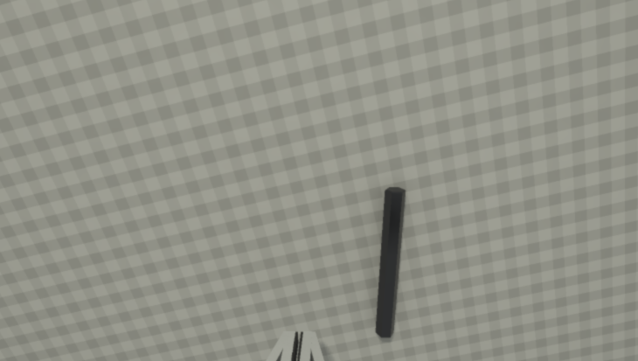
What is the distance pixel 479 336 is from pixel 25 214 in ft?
0.555

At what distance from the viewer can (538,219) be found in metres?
0.128

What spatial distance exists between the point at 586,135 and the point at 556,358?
0.291 ft

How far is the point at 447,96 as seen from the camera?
116 mm

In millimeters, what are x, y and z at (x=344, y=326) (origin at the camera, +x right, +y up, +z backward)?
(10, -55, -141)

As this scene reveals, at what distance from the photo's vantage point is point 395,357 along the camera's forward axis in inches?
5.69

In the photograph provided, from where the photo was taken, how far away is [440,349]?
0.470ft

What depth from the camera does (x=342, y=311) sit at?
0.139 meters

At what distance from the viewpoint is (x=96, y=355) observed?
5.70 inches

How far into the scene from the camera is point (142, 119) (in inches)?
4.68

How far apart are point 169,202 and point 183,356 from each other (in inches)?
2.51

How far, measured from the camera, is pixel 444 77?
11.5 cm

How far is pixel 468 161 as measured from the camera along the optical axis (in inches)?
4.81

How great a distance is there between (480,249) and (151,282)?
119 mm

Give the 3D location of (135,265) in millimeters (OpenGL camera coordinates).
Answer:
(-65, -30, -134)

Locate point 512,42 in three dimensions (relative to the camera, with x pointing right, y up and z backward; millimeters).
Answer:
(58, 41, -112)
